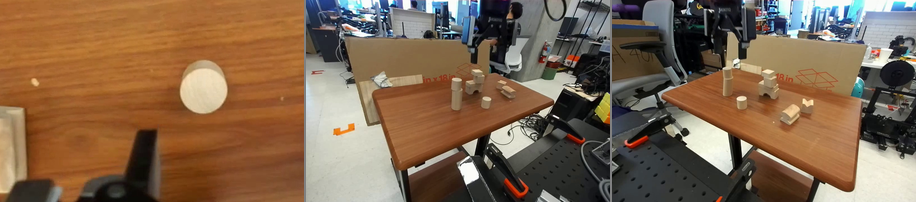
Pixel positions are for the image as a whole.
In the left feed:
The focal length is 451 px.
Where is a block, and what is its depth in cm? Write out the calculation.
Location: (204, 89)
Edges: (180, 87), (228, 87)
Apparent span = 228 - 180 = 48 px
True span ~ 2.9 cm
Depth = focal length * true span / apparent span = 451 * 2.9 / 48 = 27.2 cm
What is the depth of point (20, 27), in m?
0.302
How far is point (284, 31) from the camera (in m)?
0.299
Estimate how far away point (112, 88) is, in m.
0.310
